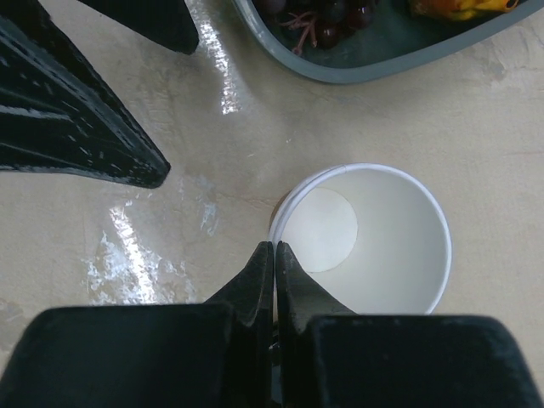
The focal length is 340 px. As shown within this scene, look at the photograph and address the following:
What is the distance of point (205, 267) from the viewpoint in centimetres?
25.2

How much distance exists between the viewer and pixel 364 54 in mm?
247

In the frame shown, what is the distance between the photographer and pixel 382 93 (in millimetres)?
256

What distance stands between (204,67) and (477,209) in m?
0.243

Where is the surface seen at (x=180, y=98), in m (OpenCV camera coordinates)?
(-0.070, -0.079, 0.238)

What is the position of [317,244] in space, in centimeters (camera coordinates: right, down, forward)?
(2.7, 2.4, 23.2)

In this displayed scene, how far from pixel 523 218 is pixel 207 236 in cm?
26.3

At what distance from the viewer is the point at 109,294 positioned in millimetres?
245

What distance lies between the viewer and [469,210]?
0.274 meters

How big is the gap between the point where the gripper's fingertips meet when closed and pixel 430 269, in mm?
81

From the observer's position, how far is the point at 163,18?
153 millimetres

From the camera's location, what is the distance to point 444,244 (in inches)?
6.32

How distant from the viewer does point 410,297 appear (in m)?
0.172

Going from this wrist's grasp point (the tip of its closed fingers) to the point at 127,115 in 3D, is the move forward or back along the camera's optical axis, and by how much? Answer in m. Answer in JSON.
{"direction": "back", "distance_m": 0.053}

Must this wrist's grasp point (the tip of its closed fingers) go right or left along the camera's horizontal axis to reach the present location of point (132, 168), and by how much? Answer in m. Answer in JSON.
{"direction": "left", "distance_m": 0.046}

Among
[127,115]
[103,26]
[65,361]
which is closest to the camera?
[65,361]

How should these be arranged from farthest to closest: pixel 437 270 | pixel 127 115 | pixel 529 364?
pixel 529 364, pixel 437 270, pixel 127 115

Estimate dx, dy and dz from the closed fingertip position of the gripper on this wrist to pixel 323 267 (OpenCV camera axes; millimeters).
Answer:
(32, 22, 82)

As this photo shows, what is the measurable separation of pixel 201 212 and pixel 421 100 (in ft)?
0.626

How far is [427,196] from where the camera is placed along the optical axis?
154mm

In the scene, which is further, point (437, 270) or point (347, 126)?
point (347, 126)

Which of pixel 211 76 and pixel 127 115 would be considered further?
pixel 211 76

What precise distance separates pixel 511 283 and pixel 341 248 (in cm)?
17.2

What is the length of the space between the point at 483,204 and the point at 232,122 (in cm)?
21.4

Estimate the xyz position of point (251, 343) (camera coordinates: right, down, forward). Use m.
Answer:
(-0.004, 0.019, 0.047)

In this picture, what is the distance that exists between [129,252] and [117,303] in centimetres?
4.0

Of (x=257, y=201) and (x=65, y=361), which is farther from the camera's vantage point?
(x=257, y=201)
